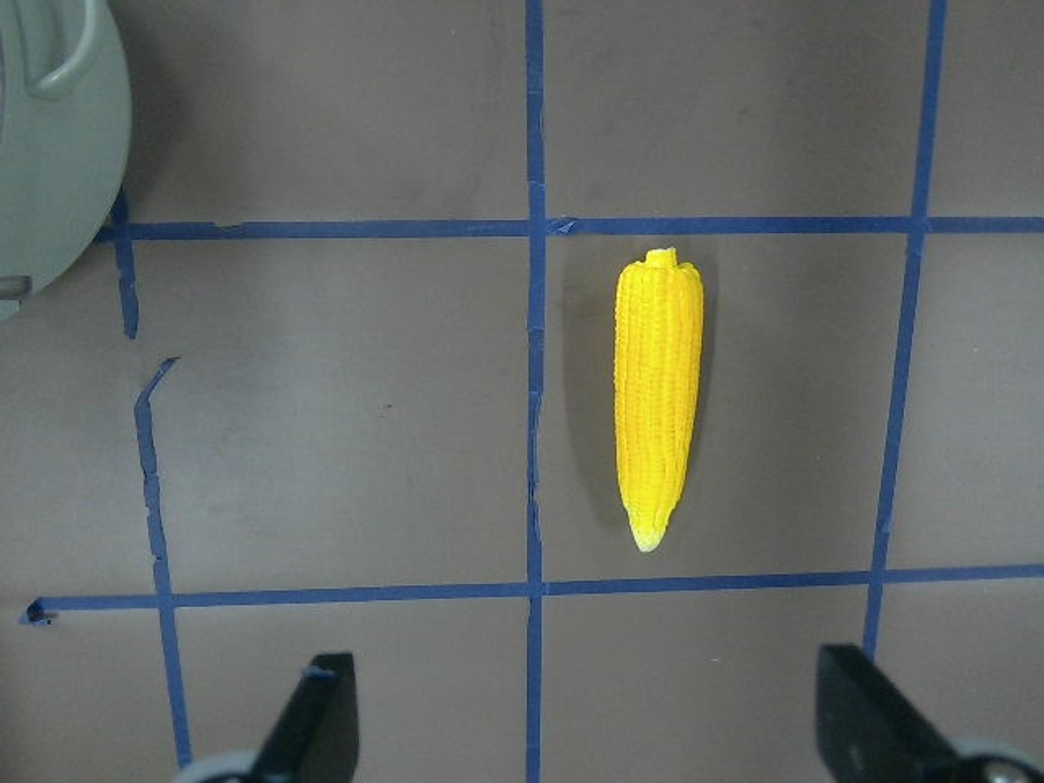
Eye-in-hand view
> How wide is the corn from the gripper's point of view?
4.6cm
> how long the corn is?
18.4cm
